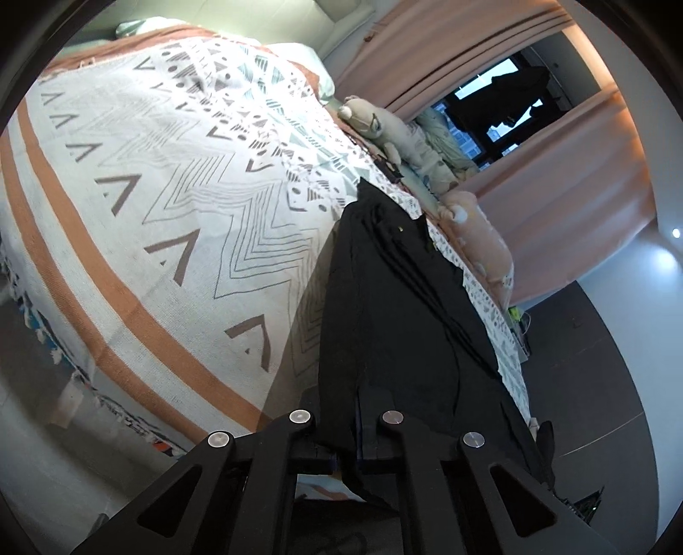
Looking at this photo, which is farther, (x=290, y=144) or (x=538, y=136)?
(x=538, y=136)

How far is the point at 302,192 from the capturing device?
0.351m

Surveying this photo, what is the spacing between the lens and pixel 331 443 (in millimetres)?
72

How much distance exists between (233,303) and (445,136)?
1.875 metres

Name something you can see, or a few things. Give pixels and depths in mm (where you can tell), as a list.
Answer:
- black garment [397,307]
- dark floor [597,363]
- white throw [179,222]: 160 mm

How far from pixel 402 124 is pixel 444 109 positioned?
865 mm

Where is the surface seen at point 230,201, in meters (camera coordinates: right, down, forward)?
(-0.104, -0.088, 0.215)

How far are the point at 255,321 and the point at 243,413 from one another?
0.217ft

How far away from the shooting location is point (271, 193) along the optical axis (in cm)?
27.0

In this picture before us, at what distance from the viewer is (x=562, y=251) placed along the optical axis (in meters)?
1.475

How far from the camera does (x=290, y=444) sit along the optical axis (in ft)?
0.224

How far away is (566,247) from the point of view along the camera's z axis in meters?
1.452

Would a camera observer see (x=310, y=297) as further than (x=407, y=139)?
No

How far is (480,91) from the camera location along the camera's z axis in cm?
125.9

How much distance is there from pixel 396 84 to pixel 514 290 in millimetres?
1696

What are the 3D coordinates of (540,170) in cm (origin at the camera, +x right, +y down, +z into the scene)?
(132.1, -84.5, 123.3)

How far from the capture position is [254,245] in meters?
0.211

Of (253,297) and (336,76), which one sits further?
(336,76)
